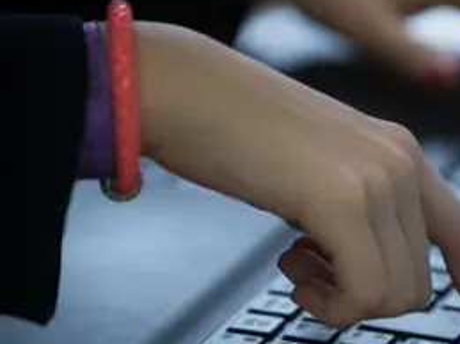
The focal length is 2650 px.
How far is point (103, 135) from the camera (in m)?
0.81
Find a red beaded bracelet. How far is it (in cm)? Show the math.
Position in the image: (123, 105)
Edge pixels: (121, 0), (125, 199)
Size in pixels = √((125 − 121)² + (199 − 0)²) = 199 px
Actual size ≈ 6.1 cm
Distance from the camera = focal length × actual size ÷ size in pixels = 2650 × 6.1 ÷ 199 = 81.2 cm
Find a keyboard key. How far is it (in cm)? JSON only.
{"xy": [425, 325], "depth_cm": 84.3}
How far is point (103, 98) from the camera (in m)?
0.81
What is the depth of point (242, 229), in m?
0.93
